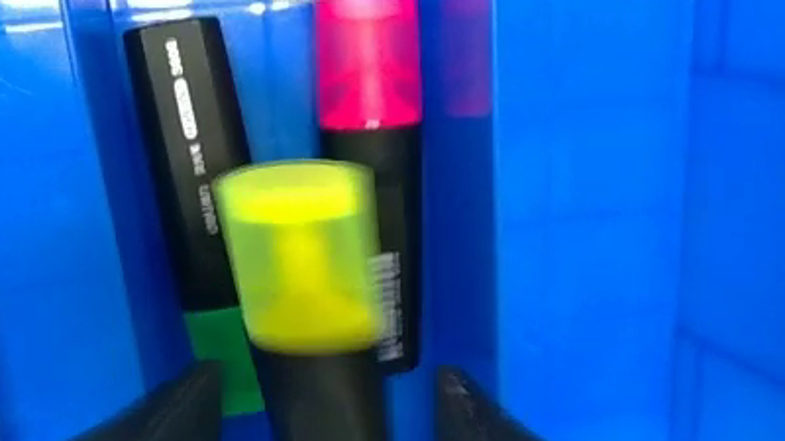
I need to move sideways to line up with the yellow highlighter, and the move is 0.5 cm to the left.
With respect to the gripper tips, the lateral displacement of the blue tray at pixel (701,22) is 10.3 cm to the right.
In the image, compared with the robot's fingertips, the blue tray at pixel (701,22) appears higher.
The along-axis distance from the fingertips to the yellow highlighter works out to 2.6 cm.
